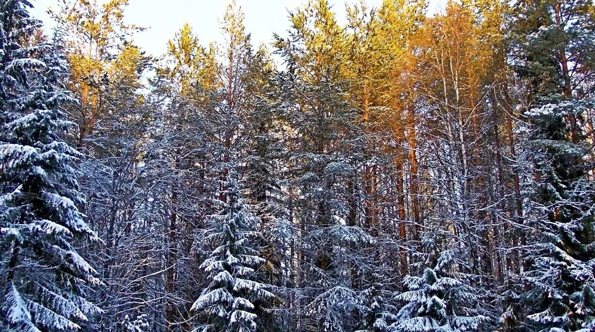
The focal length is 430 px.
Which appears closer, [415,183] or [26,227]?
[26,227]

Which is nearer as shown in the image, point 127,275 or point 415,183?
point 127,275

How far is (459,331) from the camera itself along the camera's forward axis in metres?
10.2

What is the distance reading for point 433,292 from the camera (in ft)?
34.7

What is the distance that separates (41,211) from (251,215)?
570 cm

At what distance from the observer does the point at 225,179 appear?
1441 centimetres

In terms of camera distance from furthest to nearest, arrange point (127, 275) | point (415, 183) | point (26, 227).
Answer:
point (415, 183) > point (127, 275) > point (26, 227)

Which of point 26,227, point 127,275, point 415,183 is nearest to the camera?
point 26,227

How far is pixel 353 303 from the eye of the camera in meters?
12.6

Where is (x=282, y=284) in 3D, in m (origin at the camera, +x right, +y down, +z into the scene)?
(-0.53, 4.18, 15.08)

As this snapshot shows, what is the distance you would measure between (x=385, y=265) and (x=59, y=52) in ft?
38.4

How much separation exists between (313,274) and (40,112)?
9.11 m

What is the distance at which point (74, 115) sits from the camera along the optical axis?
13.6 meters

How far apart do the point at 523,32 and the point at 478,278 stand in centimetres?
759

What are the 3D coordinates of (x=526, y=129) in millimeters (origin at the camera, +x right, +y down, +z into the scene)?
(6822, -1096, 13069)

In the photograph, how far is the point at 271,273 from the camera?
1472 centimetres

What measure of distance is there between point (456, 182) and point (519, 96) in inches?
167

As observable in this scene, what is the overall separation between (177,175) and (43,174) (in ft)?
18.5

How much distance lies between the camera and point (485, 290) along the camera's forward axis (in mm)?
12933

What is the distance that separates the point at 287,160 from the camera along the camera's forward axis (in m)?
15.4

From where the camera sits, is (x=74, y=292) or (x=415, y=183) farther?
(x=415, y=183)

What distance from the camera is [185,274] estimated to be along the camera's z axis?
14.7 meters

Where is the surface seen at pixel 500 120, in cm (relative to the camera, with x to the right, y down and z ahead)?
(689, -153, 1486)
